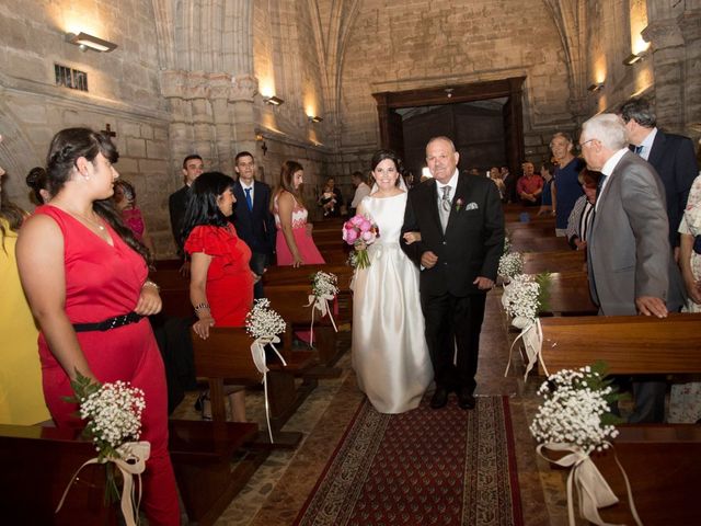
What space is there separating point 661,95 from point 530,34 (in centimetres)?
939

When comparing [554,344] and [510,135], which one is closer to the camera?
[554,344]

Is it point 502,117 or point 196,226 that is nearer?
point 196,226

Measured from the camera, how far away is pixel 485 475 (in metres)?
3.21

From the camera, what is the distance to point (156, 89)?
9.59 metres

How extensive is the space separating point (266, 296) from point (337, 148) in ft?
47.7

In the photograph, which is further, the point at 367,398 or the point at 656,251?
the point at 367,398

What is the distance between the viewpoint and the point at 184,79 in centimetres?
1001

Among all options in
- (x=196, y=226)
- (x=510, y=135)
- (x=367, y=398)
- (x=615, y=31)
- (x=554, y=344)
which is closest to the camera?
(x=554, y=344)

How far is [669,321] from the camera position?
99.0 inches

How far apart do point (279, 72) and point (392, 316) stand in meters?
12.4

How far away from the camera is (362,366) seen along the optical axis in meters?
4.38

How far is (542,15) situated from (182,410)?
16.8 metres

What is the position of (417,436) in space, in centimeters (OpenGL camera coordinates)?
(46, -119, -381)

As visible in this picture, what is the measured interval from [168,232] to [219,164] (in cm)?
190

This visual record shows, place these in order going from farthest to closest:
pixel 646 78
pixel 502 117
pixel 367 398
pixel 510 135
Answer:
1. pixel 502 117
2. pixel 510 135
3. pixel 646 78
4. pixel 367 398

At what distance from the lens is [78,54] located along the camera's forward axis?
7648mm

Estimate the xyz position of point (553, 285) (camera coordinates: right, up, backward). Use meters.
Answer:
(1.54, -0.17, -4.21)

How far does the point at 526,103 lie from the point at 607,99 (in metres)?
3.37

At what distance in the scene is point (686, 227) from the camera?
3.18m

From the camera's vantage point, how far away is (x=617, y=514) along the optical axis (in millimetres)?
1677

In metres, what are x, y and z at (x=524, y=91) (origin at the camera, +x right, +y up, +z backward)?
(5.52, 5.45, -17.70)

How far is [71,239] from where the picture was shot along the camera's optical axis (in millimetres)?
2092
